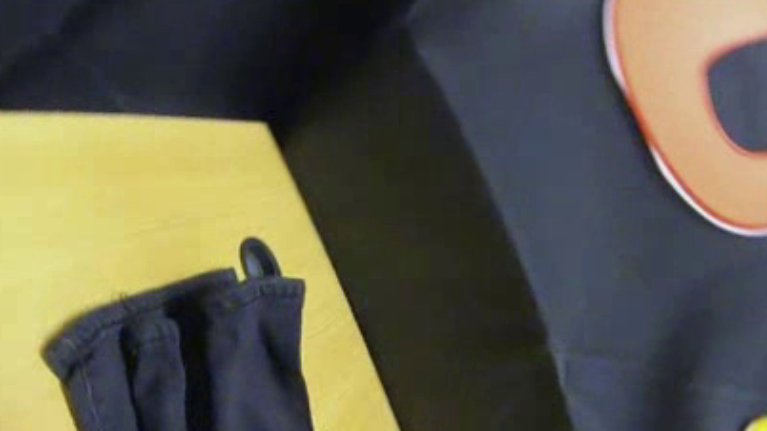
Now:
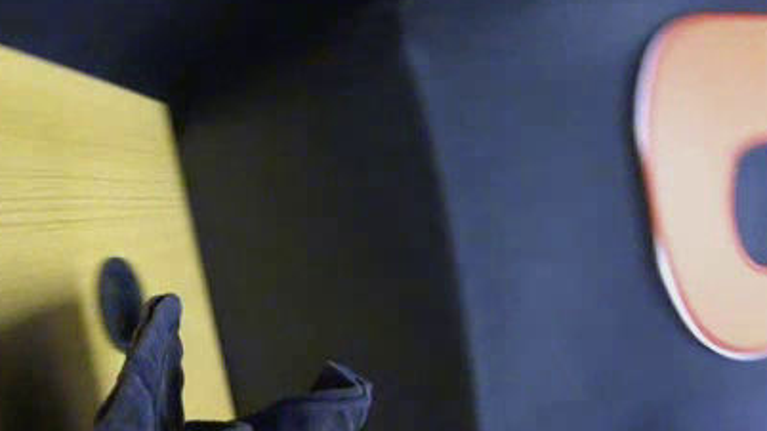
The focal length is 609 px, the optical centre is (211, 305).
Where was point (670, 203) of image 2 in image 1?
[655, 118]
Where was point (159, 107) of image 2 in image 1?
[261, 128]
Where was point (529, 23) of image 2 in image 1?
[504, 6]
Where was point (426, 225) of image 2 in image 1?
[468, 177]
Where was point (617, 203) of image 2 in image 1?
[610, 129]
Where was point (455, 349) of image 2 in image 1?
[513, 265]
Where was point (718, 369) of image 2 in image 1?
[743, 246]
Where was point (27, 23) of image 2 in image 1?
[146, 81]
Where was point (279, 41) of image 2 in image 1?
[332, 61]
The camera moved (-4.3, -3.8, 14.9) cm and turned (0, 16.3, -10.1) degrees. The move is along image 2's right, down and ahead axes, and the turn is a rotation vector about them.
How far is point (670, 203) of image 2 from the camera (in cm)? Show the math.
In image 1: (655, 118)
Lens distortion: too large to triangulate
Estimated depth ≈ 31.9 cm
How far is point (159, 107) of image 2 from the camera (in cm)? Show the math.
In image 1: (261, 128)
Lens distortion: too large to triangulate
Estimated depth ≈ 43.5 cm
